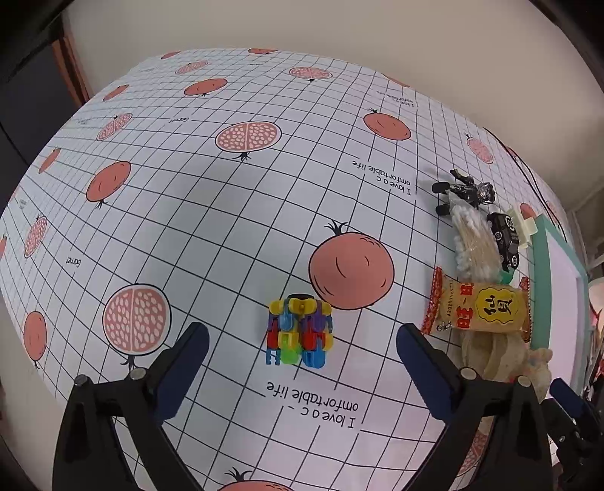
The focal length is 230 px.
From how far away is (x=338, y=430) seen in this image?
0.419 ft

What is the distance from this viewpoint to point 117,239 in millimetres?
165

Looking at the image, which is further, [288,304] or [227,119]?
[227,119]

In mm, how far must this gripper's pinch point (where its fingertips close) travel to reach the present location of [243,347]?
48

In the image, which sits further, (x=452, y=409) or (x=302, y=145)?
(x=302, y=145)

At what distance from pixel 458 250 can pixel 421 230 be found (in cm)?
4.0

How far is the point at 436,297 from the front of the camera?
161 millimetres

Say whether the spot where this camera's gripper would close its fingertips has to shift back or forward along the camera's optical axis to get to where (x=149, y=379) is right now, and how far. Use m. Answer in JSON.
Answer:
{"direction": "back", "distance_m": 0.070}

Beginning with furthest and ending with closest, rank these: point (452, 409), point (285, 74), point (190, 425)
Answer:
point (285, 74) → point (190, 425) → point (452, 409)

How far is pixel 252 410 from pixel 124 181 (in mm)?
255

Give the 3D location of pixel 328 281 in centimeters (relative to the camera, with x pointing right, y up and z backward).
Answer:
(2.0, -1.5, -16.9)

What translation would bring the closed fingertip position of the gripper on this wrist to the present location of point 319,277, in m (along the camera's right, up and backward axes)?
(0.013, 0.022, -0.039)

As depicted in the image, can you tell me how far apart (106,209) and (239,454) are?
255 mm

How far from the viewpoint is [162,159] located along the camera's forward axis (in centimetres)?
20.3

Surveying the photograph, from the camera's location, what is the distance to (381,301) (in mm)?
166

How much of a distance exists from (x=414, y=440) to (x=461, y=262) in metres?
0.156

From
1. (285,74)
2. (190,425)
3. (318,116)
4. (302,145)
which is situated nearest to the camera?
(190,425)

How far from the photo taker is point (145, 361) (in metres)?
0.132

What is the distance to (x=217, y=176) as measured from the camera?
0.197 metres

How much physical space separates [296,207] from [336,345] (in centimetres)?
11.3

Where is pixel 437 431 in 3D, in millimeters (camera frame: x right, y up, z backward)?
(112, -141, -126)

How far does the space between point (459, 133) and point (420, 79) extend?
0.181m

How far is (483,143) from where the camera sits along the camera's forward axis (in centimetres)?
28.8

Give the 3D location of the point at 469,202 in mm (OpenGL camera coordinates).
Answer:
(175, 60, -189)

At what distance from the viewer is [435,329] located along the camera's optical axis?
0.155 metres

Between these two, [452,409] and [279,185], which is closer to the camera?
[452,409]

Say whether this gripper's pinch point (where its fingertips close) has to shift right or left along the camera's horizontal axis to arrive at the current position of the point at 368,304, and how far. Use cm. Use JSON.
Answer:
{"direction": "right", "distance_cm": 5.0}
